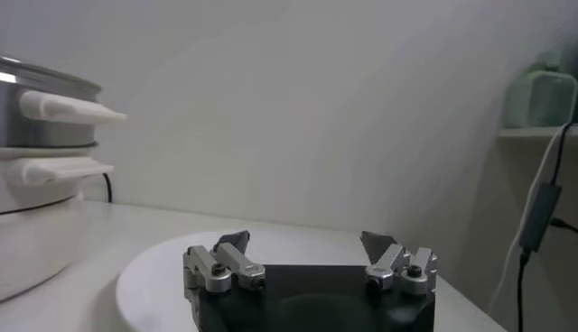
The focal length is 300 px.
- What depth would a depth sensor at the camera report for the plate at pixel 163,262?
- Roughly 13.6 in
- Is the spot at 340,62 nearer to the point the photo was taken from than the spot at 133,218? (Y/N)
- N
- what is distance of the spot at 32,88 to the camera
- Roughly 10.2 in
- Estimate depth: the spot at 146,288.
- Roughly 11.5 in
